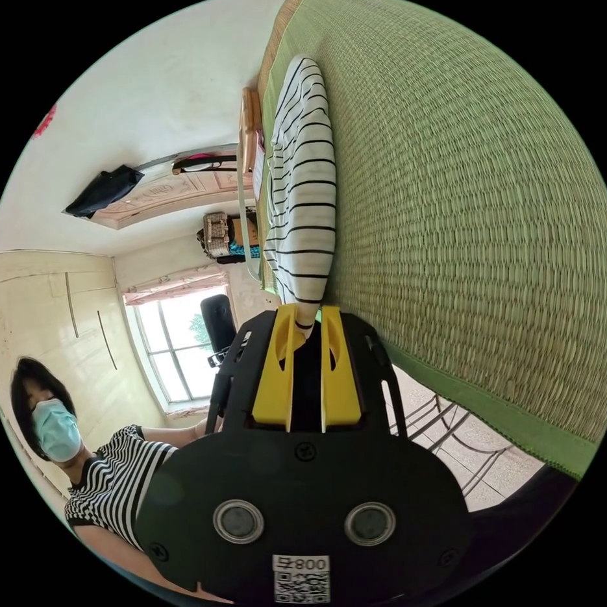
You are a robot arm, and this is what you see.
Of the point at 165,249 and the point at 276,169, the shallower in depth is the point at 276,169.
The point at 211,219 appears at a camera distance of two hundred forty-six centimetres.
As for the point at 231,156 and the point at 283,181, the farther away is the point at 231,156.
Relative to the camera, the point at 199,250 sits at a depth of three hundred sixteen centimetres.
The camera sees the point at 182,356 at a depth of three hundred sixty-one centimetres.
